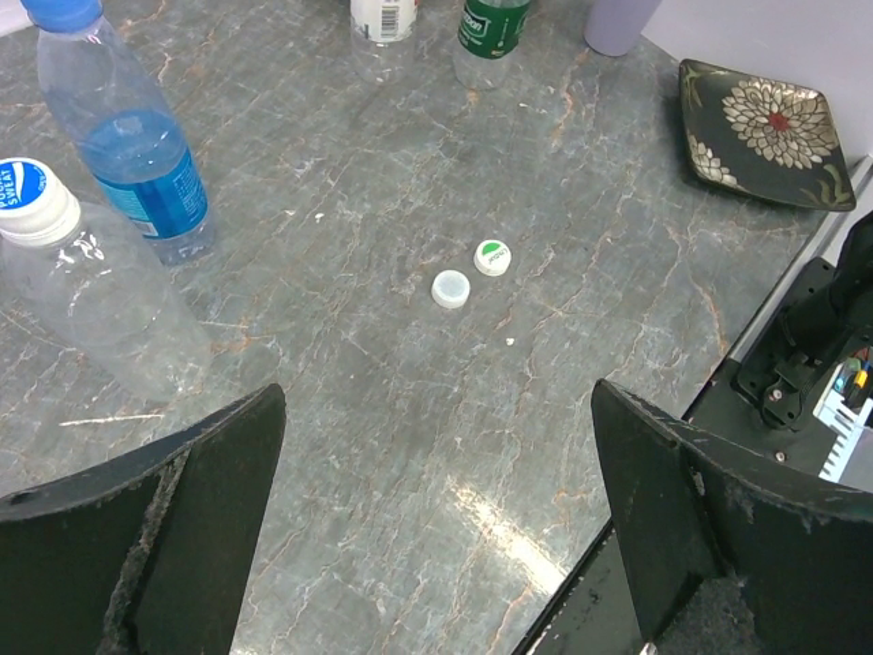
Prompt: sideways offset the cap @ (x=41, y=210) vs gripper
(Unit: inches) Answer in JSON. Positive means right.
Response: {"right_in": -6.3}

Prompt: Need depth of the cap @ (x=41, y=210) from the camera. (Unit: inches) Answer in JSON.
Response: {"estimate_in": 8.4}

